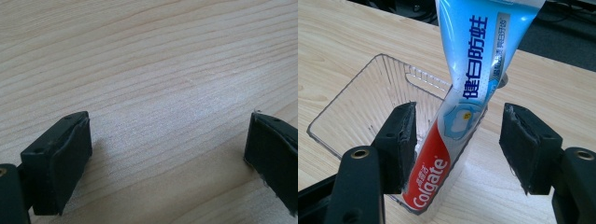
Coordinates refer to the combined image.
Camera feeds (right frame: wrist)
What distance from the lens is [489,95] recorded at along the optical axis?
117mm

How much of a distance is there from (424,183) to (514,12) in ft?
0.413

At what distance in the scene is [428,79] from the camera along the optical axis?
6.77 inches

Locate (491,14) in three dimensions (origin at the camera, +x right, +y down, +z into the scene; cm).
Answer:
(2.3, -4.9, 10.2)

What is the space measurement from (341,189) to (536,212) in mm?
221

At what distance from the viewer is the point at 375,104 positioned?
0.673 ft

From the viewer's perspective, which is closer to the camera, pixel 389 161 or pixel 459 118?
pixel 389 161

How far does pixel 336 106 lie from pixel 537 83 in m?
0.281

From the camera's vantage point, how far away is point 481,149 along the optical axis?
25.5 centimetres

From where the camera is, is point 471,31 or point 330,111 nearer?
point 471,31

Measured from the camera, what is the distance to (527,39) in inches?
55.40

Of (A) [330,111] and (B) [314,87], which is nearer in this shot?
(A) [330,111]

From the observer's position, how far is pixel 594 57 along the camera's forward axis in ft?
4.331

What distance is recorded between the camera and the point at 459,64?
0.352 ft

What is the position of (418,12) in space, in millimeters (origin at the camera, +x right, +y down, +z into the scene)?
(-215, -753, 1526)

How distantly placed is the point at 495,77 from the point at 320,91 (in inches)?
11.59

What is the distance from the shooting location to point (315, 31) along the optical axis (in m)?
0.392

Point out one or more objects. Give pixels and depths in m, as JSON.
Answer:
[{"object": "toothpaste tube", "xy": [464, 99], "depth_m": 0.112}]
